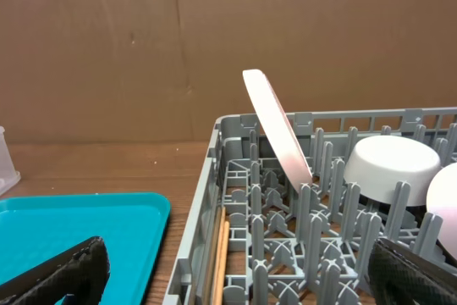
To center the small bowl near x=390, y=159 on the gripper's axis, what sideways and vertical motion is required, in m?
right: 0.187 m, down: 0.077 m
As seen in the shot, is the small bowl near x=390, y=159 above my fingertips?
yep
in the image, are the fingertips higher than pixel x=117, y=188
nope
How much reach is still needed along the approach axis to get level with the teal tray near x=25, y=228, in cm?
23.4 cm
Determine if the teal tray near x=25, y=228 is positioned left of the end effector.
yep
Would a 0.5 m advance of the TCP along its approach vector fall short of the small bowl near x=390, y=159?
nope
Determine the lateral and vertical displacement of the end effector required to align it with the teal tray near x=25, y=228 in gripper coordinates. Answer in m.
left: 0.304 m, down: 0.190 m
